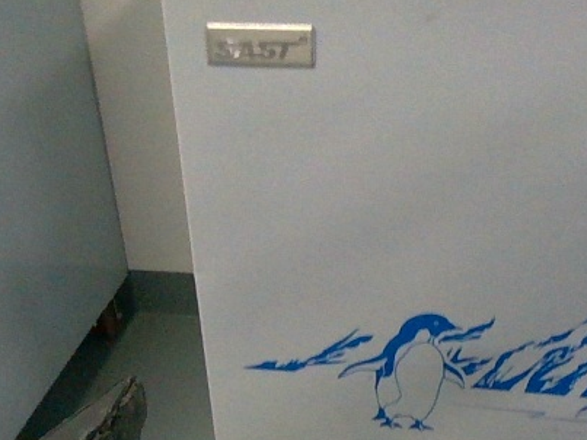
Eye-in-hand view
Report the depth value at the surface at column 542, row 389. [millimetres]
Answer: Close to 467 mm.
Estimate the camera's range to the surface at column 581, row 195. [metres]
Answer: I'd say 0.393 m.
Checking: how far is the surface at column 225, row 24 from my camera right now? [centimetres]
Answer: That's 39.0 cm.
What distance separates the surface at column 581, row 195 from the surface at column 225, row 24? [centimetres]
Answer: approx 26.5 cm
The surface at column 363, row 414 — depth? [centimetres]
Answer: Somewhere near 51.4 cm.
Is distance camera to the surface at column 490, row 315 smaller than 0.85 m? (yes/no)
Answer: yes
